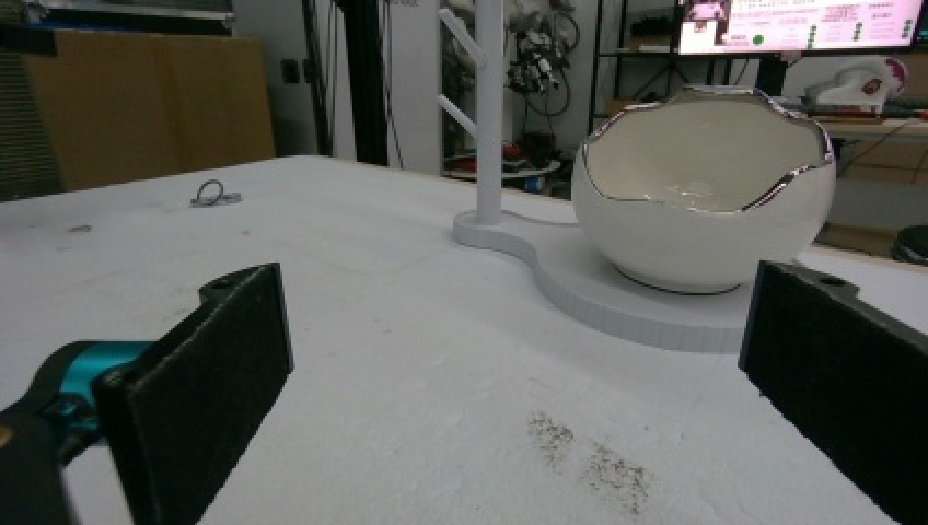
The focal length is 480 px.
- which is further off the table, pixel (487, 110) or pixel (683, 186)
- Pixel (487, 110) is higher.
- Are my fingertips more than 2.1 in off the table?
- Yes.
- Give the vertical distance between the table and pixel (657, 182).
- Its height is 2.4 in.
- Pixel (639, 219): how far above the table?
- It's 2.4 in up.
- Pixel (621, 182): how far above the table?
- It's 2.5 in up.
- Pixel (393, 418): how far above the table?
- Its height is 0.0 in.
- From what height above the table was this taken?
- The camera is at 5.3 in.
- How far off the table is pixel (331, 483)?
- It's 0.0 in up.
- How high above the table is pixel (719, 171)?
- Its height is 2.7 in.
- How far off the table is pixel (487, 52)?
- Its height is 5.5 in.
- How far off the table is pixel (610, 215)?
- Its height is 2.3 in.
